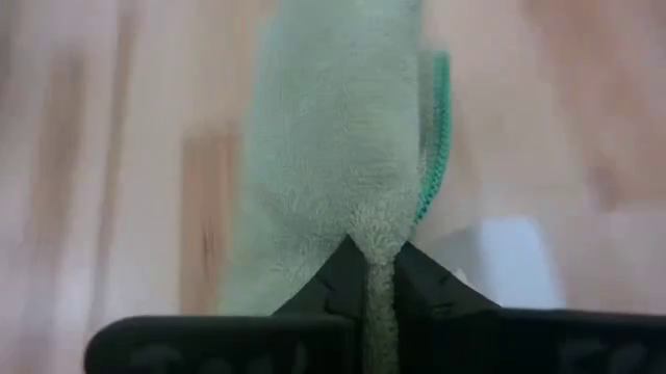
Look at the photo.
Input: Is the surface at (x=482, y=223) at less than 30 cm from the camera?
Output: Yes.
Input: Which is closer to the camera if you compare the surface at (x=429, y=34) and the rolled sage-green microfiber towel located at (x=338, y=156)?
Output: rolled sage-green microfiber towel located at (x=338, y=156)
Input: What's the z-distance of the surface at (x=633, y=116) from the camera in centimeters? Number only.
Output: 14.2
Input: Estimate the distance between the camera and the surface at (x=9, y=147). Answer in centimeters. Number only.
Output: 19.0
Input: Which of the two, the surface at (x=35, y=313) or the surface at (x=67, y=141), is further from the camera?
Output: surface at (x=67, y=141)
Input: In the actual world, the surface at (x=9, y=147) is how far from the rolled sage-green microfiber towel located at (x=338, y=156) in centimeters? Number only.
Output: 19.9
